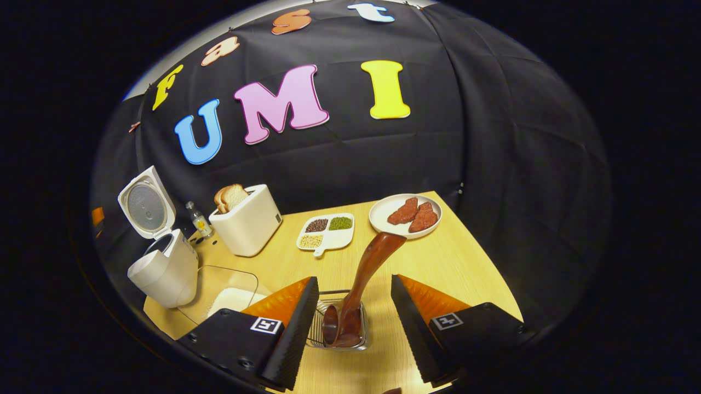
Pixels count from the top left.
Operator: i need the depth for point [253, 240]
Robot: That's 43.5cm.
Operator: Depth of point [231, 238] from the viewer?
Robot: Close to 39.8cm.
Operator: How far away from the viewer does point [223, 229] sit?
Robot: Maybe 38.2cm.
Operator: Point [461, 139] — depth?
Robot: I'd estimate 61.9cm.
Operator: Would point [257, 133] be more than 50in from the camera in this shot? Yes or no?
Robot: No
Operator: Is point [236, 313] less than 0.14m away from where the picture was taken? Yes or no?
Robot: Yes
